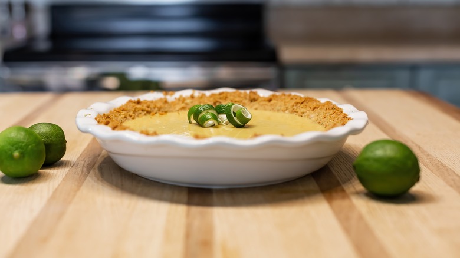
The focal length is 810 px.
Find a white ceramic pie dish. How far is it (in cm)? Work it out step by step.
Pixel: (219, 149)
Opposite edges: (78, 128), (358, 132)
Apparent span = sqrt((358 - 78)**2 + (132 - 128)**2) = 280 px
Actual span ~ 25.3 cm
Distance = focal length * actual span / apparent span = 810 * 25.3 / 280 = 73.2 cm
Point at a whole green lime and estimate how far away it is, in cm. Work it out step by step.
Pixel: (387, 168)
Opposite edges: (353, 162), (419, 174)
Apparent span = sqrt((419 - 353)**2 + (174 - 162)**2) = 67 px
Actual span ~ 5.9 cm
Distance = focal length * actual span / apparent span = 810 * 5.9 / 67 = 71.3 cm
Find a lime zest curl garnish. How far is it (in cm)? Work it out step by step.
Pixel: (219, 115)
Opposite edges: (187, 114), (252, 115)
Apparent span = sqrt((252 - 187)**2 + (115 - 114)**2) = 65 px
Actual span ~ 6.5 cm
Distance = focal length * actual span / apparent span = 810 * 6.5 / 65 = 81.0 cm
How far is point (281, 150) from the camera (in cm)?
71.8
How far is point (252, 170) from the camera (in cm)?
73.1
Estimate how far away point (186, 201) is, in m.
0.73
